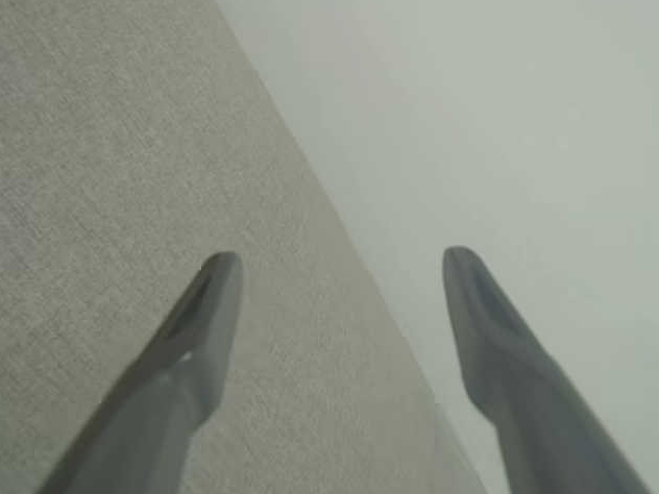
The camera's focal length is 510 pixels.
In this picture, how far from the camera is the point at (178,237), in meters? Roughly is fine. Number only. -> 0.26
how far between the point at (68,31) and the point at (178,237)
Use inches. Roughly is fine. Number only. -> 4
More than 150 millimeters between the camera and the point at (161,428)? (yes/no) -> No.
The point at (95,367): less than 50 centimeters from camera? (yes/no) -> Yes.
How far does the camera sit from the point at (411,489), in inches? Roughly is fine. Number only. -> 16
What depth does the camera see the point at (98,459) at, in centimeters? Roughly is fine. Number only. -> 7
